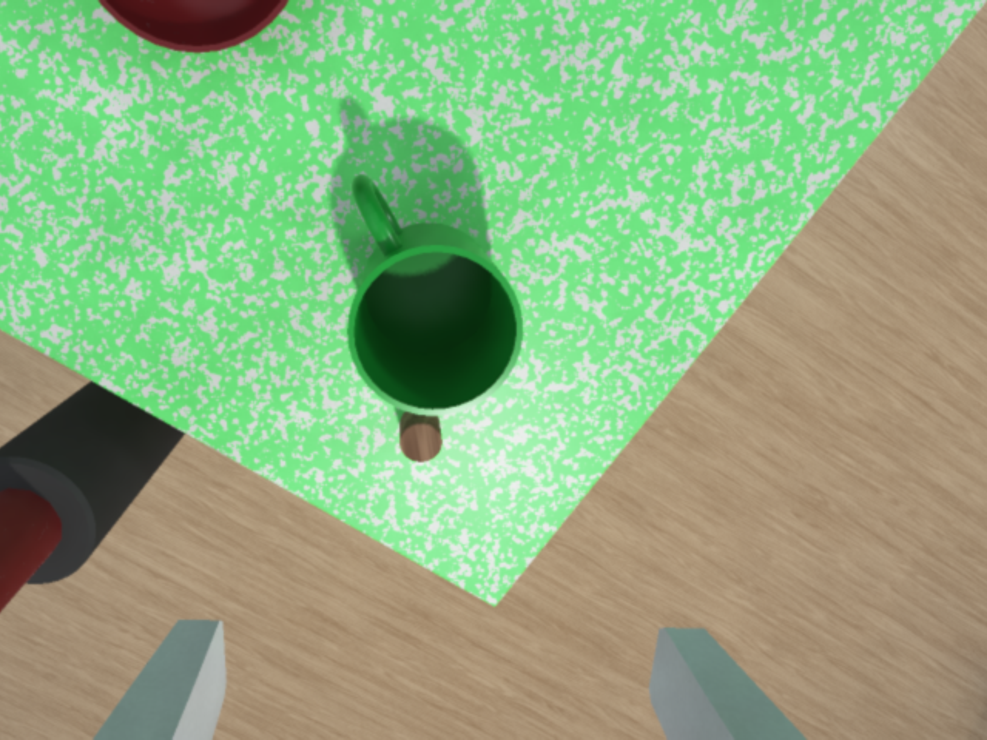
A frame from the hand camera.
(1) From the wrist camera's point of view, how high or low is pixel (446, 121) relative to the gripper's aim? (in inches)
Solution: Up by 3.7 inches
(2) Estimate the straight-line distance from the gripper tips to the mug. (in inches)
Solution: 11.6 inches
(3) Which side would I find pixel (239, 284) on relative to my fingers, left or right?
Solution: Left
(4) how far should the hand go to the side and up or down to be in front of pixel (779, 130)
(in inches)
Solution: Right by 7.9 inches and up by 3.5 inches
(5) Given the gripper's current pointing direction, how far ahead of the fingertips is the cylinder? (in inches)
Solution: 10.6 inches
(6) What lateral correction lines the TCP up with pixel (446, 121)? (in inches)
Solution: Right by 0.9 inches
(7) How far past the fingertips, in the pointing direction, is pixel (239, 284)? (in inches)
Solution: 11.8 inches
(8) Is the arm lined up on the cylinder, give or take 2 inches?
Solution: No
